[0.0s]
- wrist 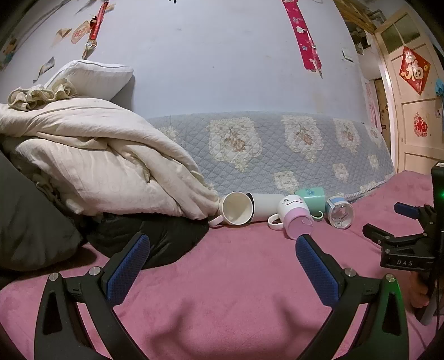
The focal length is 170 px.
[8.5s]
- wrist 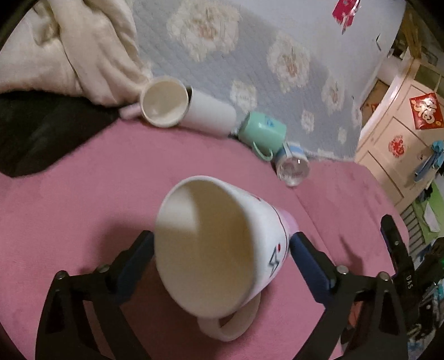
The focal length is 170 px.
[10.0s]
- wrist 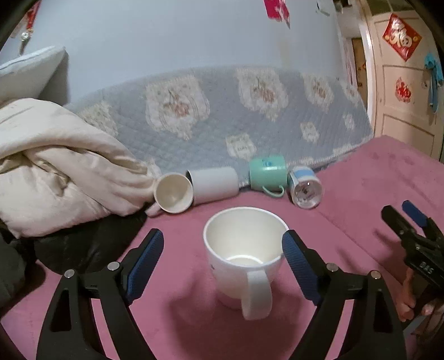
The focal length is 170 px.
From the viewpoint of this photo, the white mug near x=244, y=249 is 17cm away.
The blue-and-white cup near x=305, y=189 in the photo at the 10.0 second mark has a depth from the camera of 36cm.
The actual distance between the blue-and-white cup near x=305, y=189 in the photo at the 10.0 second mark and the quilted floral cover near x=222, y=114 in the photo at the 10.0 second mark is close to 32cm.
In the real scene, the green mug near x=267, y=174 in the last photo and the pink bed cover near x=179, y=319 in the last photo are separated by 34cm, point to point.
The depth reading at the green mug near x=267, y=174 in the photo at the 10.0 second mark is 39cm.
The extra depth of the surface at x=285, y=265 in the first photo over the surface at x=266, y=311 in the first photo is 9cm.
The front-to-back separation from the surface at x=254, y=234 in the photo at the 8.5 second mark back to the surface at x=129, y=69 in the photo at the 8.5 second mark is 12cm.
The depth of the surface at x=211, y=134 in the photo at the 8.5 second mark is 34cm.
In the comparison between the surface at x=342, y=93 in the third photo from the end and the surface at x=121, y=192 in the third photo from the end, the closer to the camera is the surface at x=121, y=192 in the third photo from the end.
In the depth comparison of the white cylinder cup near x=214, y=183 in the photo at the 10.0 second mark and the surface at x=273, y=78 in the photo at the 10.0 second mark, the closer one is the white cylinder cup near x=214, y=183 in the photo at the 10.0 second mark.
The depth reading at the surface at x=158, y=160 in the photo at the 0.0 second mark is 32cm.
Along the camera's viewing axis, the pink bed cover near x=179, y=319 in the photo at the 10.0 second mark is 15cm out.
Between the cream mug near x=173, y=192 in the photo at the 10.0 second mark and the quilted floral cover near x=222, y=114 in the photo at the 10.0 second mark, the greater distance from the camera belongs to the quilted floral cover.
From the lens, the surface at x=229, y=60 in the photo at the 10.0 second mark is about 53cm away.
